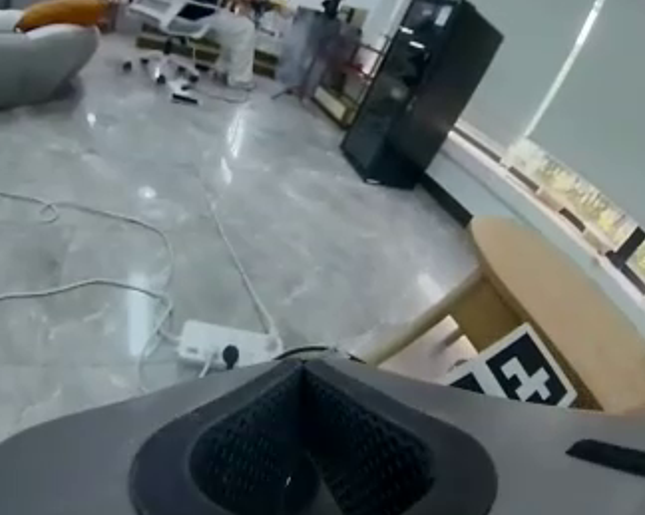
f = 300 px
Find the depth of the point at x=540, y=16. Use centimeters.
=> 127.7 cm
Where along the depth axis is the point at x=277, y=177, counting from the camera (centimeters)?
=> 126.3 cm
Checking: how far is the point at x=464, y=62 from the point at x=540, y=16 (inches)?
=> 31.6 in
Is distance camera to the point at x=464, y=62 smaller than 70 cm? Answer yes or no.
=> no
